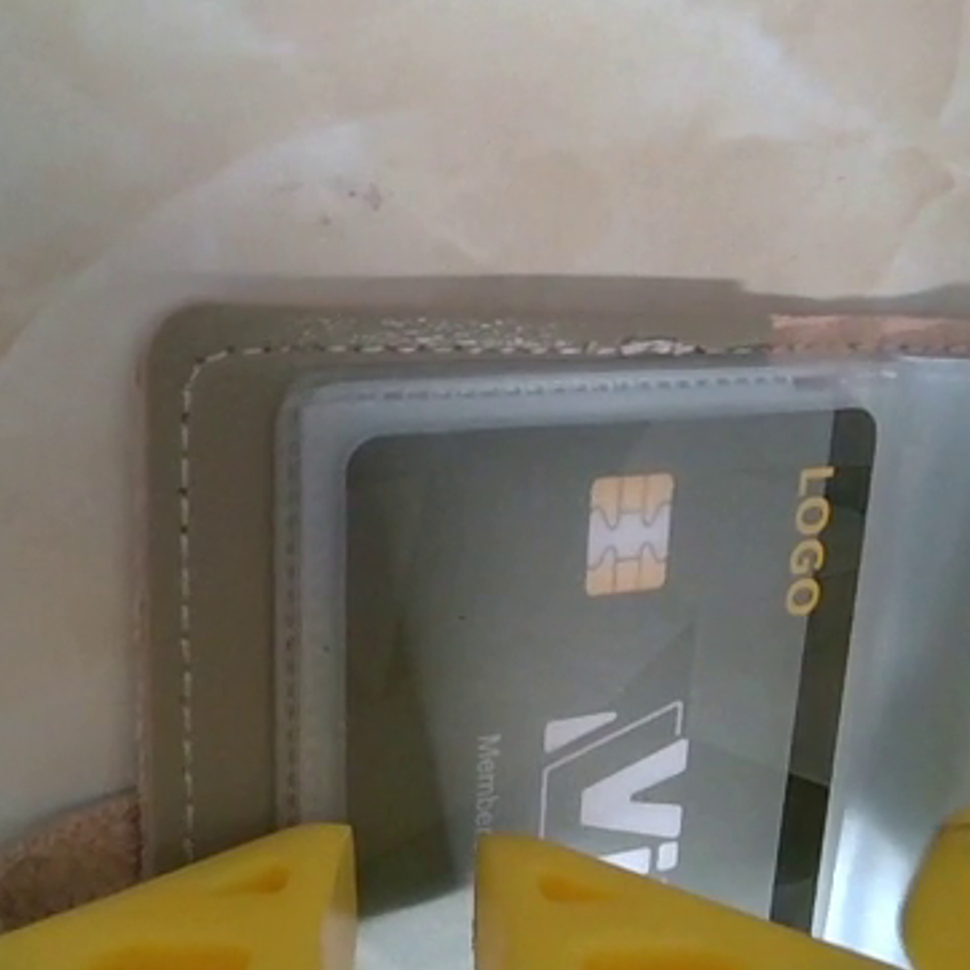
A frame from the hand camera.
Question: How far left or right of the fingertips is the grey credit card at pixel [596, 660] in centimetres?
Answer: 1.7 cm to the right

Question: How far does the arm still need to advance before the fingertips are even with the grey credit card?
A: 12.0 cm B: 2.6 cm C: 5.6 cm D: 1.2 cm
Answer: D: 1.2 cm

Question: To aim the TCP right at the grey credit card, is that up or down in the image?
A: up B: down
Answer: A: up

